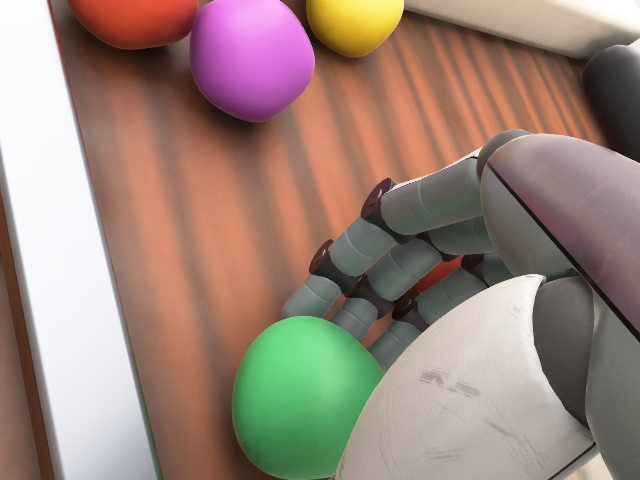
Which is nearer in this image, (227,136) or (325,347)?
(325,347)

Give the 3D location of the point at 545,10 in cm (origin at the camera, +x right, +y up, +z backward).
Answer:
(16.0, 16.3, -40.5)

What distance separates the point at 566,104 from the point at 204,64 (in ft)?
1.133

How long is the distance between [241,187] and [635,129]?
356 mm

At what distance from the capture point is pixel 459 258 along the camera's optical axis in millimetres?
225

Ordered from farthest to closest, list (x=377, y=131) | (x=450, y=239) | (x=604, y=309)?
(x=377, y=131) → (x=450, y=239) → (x=604, y=309)

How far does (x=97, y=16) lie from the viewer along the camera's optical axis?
0.645 ft

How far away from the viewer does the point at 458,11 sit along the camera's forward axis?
0.373 metres

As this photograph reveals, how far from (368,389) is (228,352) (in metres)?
0.057

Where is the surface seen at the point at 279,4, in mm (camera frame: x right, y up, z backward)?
(-15, 89, -215)

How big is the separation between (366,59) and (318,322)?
19.2 cm

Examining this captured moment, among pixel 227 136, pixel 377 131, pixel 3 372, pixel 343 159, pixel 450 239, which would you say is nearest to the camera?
pixel 3 372

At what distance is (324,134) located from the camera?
271mm

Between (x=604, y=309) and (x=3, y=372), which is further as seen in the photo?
(x=3, y=372)

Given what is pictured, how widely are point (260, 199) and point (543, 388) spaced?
6.61 inches

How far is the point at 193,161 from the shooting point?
8.66 inches

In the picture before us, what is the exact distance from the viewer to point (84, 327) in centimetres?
15.3

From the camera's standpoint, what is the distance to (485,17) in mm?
390

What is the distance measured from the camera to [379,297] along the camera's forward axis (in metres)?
0.204

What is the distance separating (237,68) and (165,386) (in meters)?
0.113

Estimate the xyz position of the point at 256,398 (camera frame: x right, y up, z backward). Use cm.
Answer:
(-1.8, -4.5, -16.1)

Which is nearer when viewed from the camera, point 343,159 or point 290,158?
point 290,158

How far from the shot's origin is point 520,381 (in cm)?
7.8
